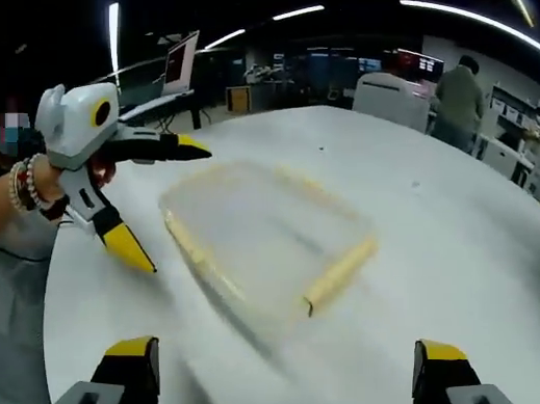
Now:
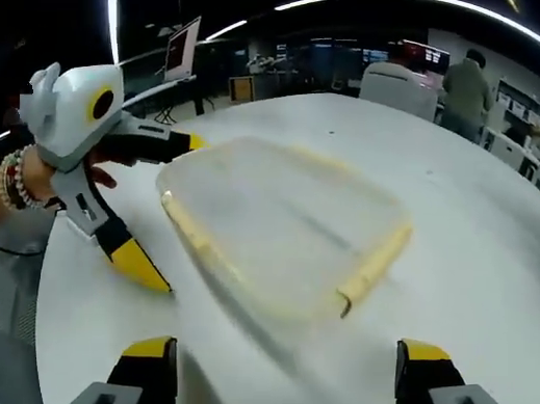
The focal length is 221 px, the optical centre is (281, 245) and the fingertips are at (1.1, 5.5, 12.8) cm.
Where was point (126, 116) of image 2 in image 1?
[122, 127]
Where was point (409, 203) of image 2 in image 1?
[386, 216]
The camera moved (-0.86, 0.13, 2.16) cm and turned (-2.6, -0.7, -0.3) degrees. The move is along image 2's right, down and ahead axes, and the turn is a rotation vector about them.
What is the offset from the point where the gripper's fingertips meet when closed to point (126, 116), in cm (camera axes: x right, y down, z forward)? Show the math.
In image 1: (122, 127)
Lens distortion: too large to triangulate
Estimated depth ≈ 14.5 cm
Right of the camera ≈ -14.9 cm
Down from the camera ≈ -12.4 cm
From the fingertips = (right, down, depth) - fingertips = (-14.9, -12.4, 14.5) - (1.1, 5.5, 12.8) = (-16.0, -17.9, 1.7) cm
Between the fingers? no
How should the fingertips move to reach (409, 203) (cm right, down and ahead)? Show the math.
In image 1: (386, 216)
Lens distortion: too large to triangulate
Estimated depth ≈ 23.5 cm
Right of the camera ≈ 15.7 cm
Down from the camera ≈ -5.3 cm
From the fingertips = (right, down, depth) - fingertips = (15.7, -5.3, 23.5) - (1.1, 5.5, 12.8) = (14.6, -10.8, 10.7) cm
Between the fingers? no
